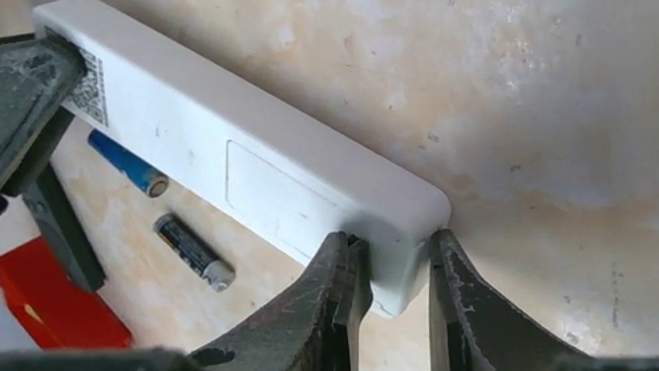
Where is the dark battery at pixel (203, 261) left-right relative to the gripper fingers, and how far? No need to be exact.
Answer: left: 3 inches
